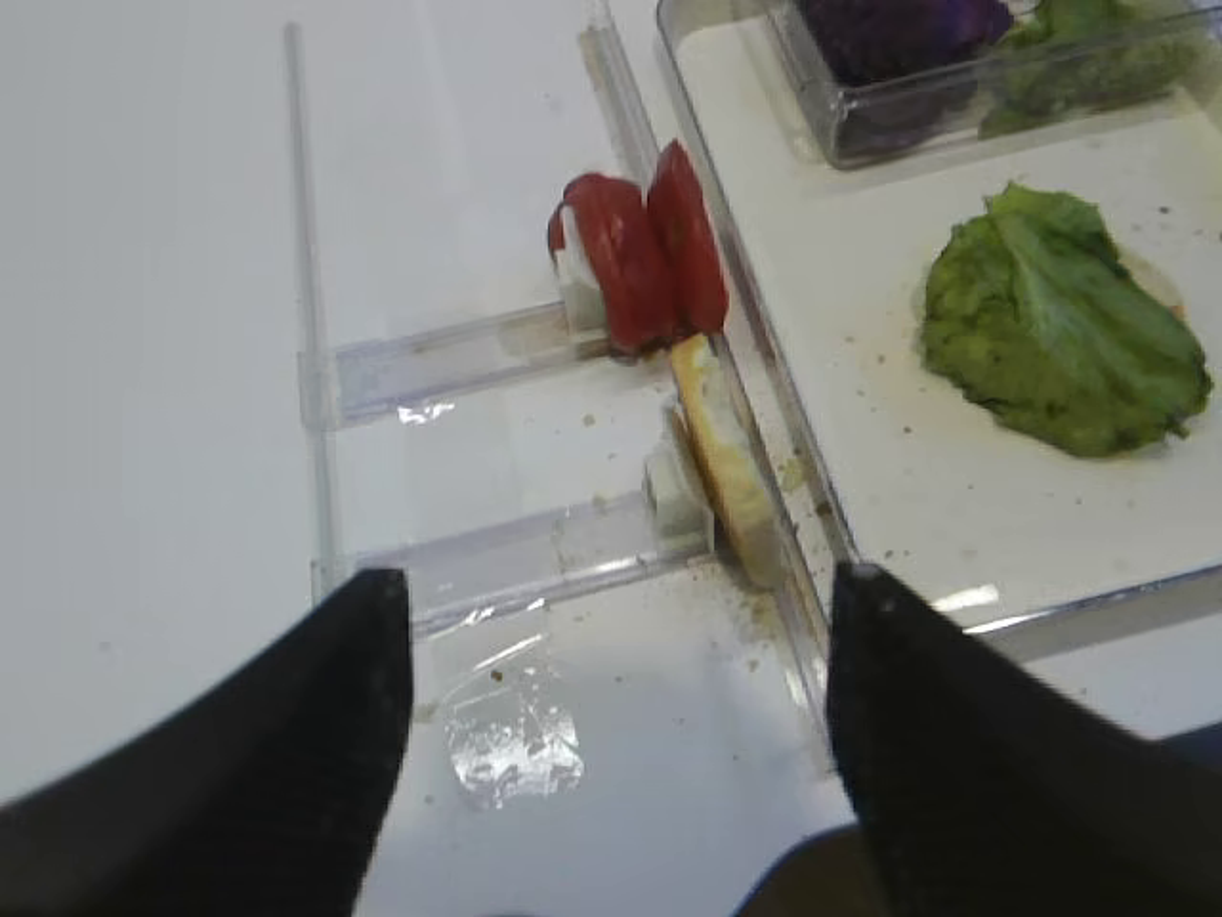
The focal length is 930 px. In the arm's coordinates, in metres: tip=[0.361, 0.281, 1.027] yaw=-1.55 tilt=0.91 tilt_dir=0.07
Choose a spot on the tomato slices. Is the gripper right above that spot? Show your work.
Tomato slices: pixel (642, 258)
Going straight down, the gripper lands at: (653, 841)
Offset right in the picture ≈ 0.003 m
Offset up in the picture ≈ 0.205 m
Picture right, in the arm's axes = (cos(yaw), sin(yaw)) = (cos(-1.55), sin(-1.55)) = (0.021, -1.000)
Picture up, in the arm's axes = (-sin(yaw), cos(yaw)) = (1.000, 0.021)
Move = offset right × picture right + offset up × picture up = 0.003 × (0.021, -1.000) + 0.205 × (1.000, 0.021) = (0.205, 0.001) m
Goal = tip + move = (0.361, 0.281) + (0.205, 0.001) = (0.566, 0.282) m
Length of the move = √(0.205² + 0.001²) = 0.205 m
Lined up (within 0.02 m)? 0.205 ≥ 0.02, so no
